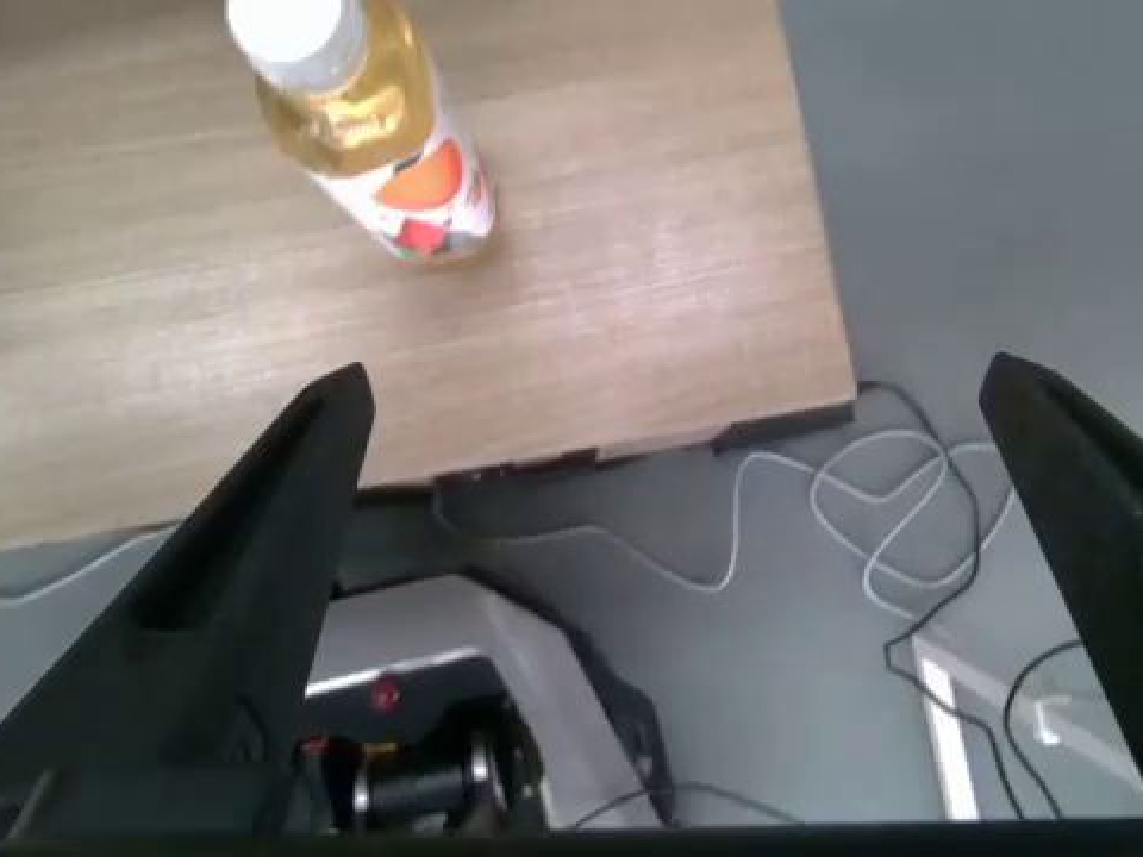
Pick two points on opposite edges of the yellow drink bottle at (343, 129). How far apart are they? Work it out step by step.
Actual size ≈ 6.0 cm
Edges: (290, 155), (438, 85)
Apparent size = √((438 - 290)² + (155 - 85)²) = 164 px
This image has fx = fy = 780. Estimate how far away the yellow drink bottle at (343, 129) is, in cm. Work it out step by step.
Depth = focal length · actual size / apparent size = 780 · 6.0 / 164 = 28.5 cm
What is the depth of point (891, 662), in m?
1.117
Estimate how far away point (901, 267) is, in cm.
117.2
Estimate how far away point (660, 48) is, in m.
0.417
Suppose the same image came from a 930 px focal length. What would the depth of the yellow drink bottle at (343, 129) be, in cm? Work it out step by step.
Depth = focal length · actual size / apparent size = 930 · 6.0 / 164 = 34.0 cm
